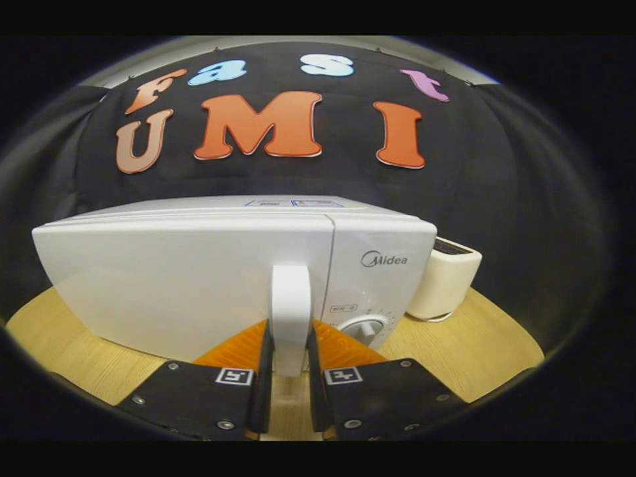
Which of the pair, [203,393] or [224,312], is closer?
[203,393]

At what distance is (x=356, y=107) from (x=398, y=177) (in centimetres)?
27.0

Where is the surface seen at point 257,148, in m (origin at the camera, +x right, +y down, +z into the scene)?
(-0.160, -0.291, 0.539)

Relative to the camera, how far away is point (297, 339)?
4.98 inches

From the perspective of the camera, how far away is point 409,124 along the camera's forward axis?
548mm

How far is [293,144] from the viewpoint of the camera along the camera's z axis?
0.544 metres

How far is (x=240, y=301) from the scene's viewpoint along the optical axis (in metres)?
0.145

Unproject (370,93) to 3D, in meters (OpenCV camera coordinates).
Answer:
(0.183, -0.515, 0.514)

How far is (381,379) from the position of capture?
67mm

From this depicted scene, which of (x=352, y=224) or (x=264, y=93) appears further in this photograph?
(x=264, y=93)

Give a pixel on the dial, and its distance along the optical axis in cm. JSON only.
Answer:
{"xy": [365, 328], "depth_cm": 16.0}

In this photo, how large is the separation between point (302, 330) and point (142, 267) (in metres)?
0.131

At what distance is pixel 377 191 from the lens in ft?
1.963

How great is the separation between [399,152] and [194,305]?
2.144 feet

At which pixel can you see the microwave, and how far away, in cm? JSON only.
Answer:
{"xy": [231, 279], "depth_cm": 13.7}

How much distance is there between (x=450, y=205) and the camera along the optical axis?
2.052 feet

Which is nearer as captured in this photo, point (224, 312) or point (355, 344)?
point (355, 344)

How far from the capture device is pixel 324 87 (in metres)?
0.501

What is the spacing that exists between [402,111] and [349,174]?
321 millimetres
